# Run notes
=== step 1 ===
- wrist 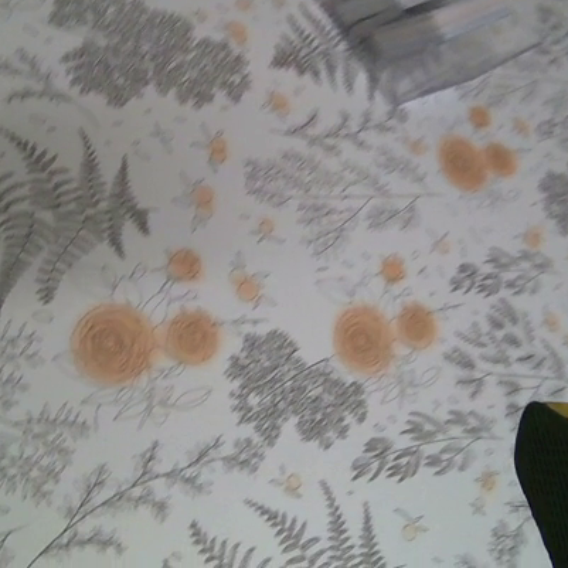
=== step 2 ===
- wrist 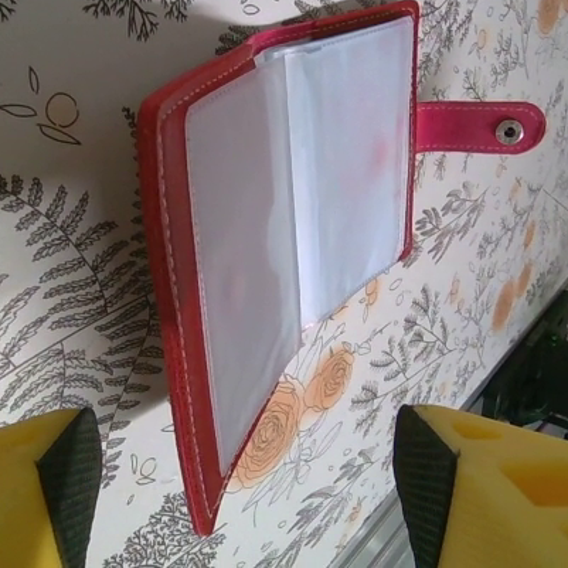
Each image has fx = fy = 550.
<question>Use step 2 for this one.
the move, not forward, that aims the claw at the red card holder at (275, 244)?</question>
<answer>Right: 0.009 m and up: 0.001 m</answer>
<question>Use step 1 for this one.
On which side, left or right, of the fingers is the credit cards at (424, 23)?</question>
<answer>Right</answer>
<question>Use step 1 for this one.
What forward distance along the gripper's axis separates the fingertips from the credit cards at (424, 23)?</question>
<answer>0.322 m</answer>
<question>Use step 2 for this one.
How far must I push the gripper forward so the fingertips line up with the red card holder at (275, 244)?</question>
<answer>0.067 m</answer>
